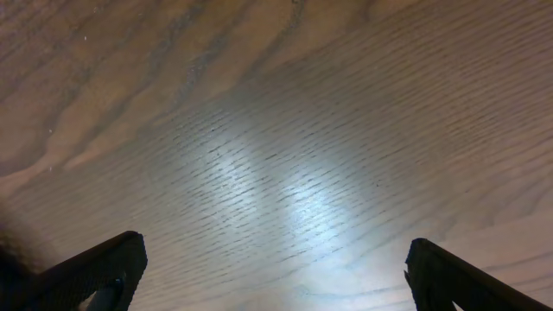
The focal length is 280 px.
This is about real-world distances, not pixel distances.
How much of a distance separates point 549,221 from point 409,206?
109 millimetres

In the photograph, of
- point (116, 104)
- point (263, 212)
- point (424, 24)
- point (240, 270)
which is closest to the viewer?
point (424, 24)

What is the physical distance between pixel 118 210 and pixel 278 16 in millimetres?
179

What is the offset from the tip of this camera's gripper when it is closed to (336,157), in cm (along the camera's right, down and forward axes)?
(4.2, -3.3, 9.3)

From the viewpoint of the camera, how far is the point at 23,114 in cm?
17.8

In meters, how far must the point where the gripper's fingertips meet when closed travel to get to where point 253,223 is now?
0.12

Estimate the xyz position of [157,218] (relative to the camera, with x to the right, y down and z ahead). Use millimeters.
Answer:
(-90, 50, 215)

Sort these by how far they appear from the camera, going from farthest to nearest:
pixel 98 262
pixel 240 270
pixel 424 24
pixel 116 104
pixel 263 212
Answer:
pixel 240 270, pixel 263 212, pixel 116 104, pixel 424 24, pixel 98 262

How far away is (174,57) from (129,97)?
40mm

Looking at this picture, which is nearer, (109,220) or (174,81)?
(174,81)

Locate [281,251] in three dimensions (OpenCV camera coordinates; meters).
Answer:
(0.006, 0.080, 0.229)

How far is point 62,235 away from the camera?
225 mm

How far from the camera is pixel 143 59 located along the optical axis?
16.1 centimetres

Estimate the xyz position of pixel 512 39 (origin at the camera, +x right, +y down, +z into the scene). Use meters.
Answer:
(0.131, -0.063, 0.153)

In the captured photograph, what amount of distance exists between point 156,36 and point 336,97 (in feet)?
0.36

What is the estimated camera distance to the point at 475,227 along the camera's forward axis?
8.40 inches

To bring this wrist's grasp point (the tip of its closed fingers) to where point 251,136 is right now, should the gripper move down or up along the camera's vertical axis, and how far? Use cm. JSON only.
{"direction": "up", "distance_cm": 4.7}

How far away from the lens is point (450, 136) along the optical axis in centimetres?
18.0

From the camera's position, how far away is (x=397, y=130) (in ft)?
0.58

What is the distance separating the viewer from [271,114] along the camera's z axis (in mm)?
175

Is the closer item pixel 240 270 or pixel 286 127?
pixel 286 127

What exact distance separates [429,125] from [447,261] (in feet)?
0.40

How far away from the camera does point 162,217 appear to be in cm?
21.4

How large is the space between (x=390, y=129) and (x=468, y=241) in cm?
12.4

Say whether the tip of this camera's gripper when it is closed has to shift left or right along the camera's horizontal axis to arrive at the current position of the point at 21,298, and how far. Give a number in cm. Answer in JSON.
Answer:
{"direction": "left", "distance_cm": 4.9}

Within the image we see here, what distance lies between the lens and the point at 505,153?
0.605 feet

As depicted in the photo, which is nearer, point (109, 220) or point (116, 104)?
point (116, 104)
